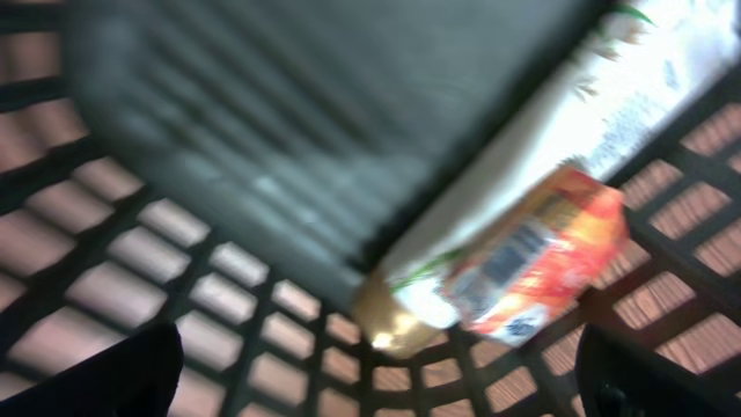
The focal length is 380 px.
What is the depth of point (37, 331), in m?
0.109
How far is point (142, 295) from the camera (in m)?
0.139
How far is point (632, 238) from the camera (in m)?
0.168
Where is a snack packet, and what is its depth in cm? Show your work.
Position in the image: (541, 254)
Opposite edges: (467, 327), (607, 187)
Span in pixels = sqrt((607 - 467)**2 + (327 - 187)**2) = 198 px
Physical span ~ 7.5 cm
Distance from the camera = focal length * physical span / span in pixels = 380 * 7.5 / 198 = 14.4 cm
